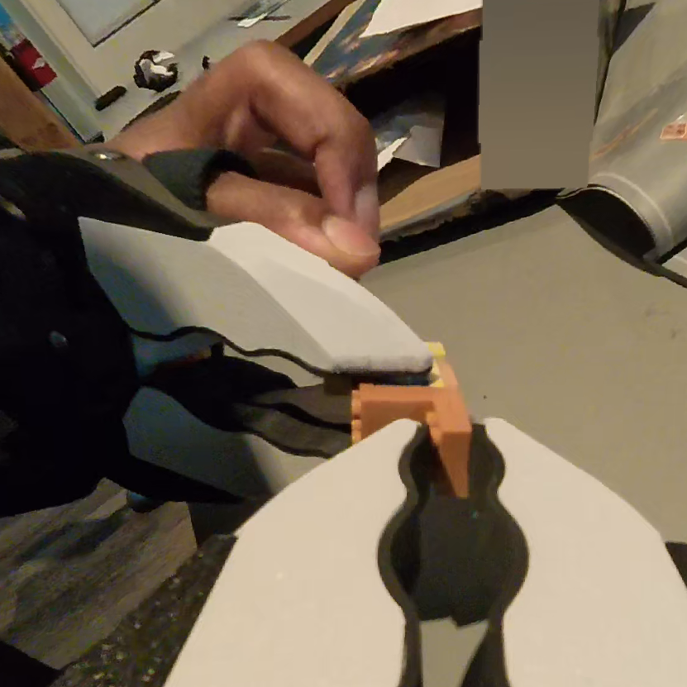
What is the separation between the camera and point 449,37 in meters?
0.455

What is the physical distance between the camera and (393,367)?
6.03 inches

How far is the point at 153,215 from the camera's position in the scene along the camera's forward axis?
0.561ft

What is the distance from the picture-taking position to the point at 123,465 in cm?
21.2

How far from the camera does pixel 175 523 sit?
1923 millimetres
